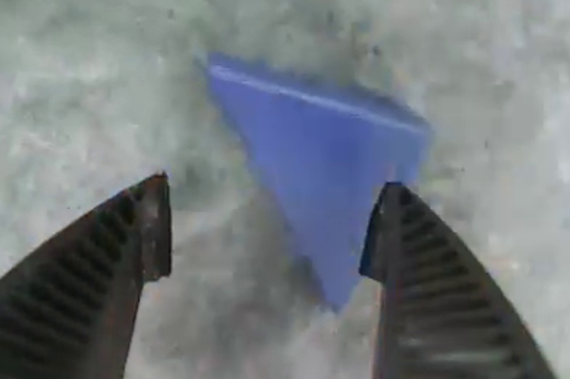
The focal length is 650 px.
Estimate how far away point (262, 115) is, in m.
0.12
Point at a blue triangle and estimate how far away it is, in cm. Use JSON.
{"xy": [319, 159], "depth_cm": 13.0}
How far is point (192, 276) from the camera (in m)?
0.15
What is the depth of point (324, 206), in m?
0.13
